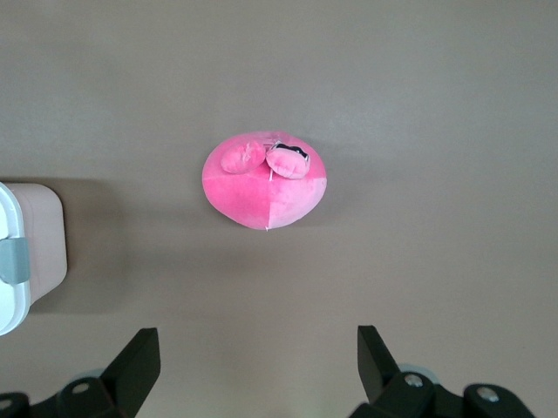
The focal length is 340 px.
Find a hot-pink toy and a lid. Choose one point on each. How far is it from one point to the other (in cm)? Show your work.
Hot-pink toy: pixel (264, 180), depth: about 44.0 cm
Lid: pixel (14, 252), depth: about 46.1 cm
Offset across the image: about 35.9 cm
Depth offset = 46.1 - 44.0 = 2.1 cm
Distance = sqrt(offset across the image^2 + depth offset^2) = sqrt(35.9^2 + 2.1^2) = 36.0 cm
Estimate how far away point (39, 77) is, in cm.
57.5
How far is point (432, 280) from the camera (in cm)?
61.8
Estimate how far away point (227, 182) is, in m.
0.460
